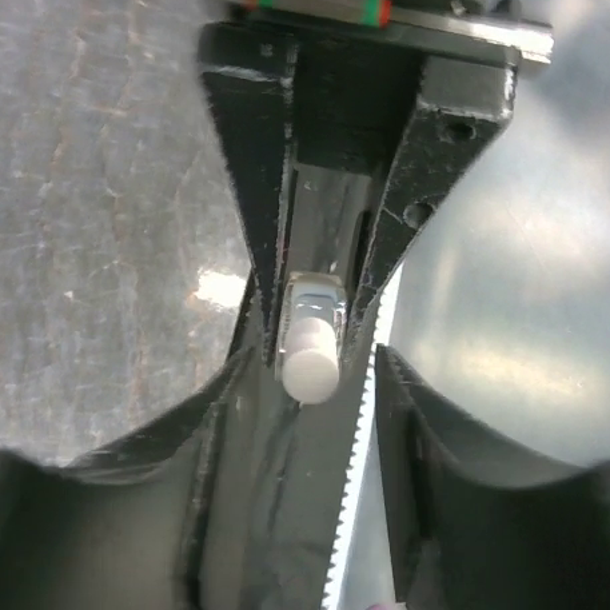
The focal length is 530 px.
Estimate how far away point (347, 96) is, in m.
0.136
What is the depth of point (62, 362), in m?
0.371
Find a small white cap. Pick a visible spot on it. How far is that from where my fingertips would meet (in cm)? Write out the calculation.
Where the fingertips would meet: at (316, 357), depth ≈ 14.9 cm
Small white cap: at (310, 362), depth ≈ 13.6 cm
Forward = object depth - fingertip depth = 13.6 - 14.9 = -1.3 cm
Right of the fingertips ≈ -0.2 cm
Down from the fingertips ≈ 0.0 cm
Straight-line distance = sqrt(forward^2 + right^2 + down^2) = sqrt((-1.3)^2 + (-0.2)^2 + 0.0^2) = 1.3 cm
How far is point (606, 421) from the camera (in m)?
0.544
